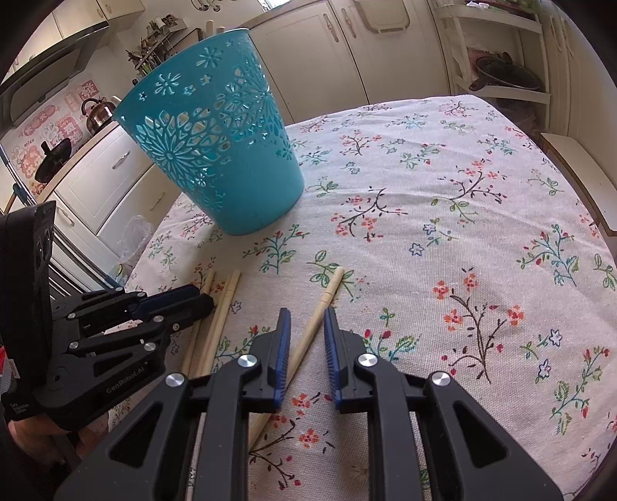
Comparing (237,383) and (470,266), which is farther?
(470,266)

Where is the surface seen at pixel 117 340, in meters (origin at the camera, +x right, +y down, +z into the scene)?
(-0.105, 0.045, 0.092)

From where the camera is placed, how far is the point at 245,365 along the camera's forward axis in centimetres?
7.6

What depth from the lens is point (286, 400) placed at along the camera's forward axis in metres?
0.11

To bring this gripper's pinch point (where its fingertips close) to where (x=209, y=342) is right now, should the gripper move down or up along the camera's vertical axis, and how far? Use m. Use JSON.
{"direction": "down", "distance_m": 0.022}

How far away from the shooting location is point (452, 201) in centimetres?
14.3

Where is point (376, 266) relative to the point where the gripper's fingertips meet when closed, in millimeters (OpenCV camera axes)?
(40, -32, 10)

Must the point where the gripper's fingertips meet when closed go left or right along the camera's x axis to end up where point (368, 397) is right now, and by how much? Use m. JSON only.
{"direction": "right", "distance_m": 0.018}

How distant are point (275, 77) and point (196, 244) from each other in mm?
981

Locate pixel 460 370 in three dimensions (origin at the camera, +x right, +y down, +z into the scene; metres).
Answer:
(0.070, 0.052, 0.083)

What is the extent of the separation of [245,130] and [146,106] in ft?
0.24

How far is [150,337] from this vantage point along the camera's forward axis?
10.7cm

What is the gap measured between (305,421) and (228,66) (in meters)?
0.21

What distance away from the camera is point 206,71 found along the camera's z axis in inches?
3.98

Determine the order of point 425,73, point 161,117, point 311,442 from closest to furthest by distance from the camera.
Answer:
1. point 311,442
2. point 161,117
3. point 425,73

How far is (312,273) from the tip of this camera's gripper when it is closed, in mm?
37

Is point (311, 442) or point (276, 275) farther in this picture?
point (276, 275)

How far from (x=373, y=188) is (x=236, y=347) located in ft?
0.52

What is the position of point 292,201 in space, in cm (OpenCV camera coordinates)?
(-1.4, -5.0, 20.7)

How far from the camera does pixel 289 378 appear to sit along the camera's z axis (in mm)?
114

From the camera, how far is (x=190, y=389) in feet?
0.21

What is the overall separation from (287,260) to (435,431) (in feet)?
0.47

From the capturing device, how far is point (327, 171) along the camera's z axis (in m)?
0.23

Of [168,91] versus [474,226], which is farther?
[474,226]

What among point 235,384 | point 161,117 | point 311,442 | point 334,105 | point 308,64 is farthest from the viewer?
point 334,105

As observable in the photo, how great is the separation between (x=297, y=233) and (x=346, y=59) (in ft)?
3.10

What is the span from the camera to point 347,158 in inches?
8.93
